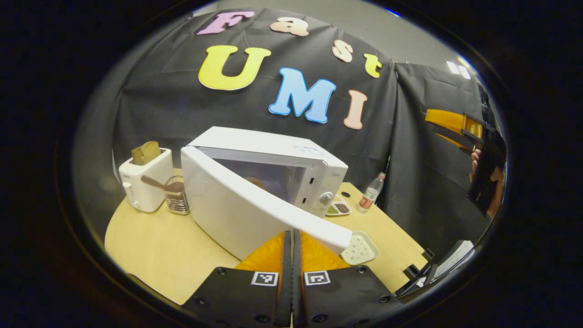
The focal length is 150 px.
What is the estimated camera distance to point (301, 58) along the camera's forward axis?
60.9 cm

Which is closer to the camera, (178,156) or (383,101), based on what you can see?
(178,156)

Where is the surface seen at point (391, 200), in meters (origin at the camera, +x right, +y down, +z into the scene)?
(0.757, 0.286, 0.887)

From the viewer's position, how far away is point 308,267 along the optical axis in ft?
0.248

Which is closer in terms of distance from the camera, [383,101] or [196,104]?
[196,104]

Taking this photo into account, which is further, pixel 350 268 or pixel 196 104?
pixel 196 104

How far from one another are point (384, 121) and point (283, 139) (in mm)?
917

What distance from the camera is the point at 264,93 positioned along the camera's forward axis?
0.640m

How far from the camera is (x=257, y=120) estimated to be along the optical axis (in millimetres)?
691

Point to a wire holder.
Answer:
(176,200)

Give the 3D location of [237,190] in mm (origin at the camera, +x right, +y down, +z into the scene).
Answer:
(-69, 33, 173)

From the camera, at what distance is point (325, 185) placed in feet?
1.399

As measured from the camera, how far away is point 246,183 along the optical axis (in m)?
0.188

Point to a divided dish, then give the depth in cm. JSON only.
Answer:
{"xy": [338, 208], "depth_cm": 63.4}

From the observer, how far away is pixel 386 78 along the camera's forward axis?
832 millimetres

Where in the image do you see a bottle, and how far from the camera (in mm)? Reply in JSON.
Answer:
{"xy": [371, 193], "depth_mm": 602}

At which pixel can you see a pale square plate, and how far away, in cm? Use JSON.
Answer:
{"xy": [360, 248], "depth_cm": 40.9}

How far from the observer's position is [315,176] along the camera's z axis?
0.430 metres

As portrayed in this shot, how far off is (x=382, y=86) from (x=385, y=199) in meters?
1.041

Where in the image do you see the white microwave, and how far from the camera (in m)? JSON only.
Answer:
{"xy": [273, 148], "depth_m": 0.398}

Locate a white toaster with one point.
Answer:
(153, 196)

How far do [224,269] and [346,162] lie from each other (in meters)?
1.067

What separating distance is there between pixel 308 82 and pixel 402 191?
106.4 cm
